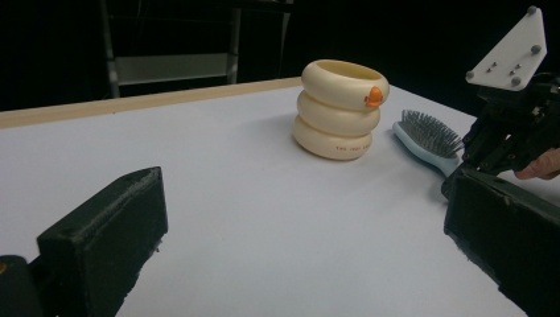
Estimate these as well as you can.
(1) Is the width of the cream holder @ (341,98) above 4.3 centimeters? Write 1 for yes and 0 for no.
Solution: 1
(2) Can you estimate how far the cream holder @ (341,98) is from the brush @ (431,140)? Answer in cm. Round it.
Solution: roughly 16 centimeters
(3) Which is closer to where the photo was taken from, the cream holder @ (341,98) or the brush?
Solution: the cream holder
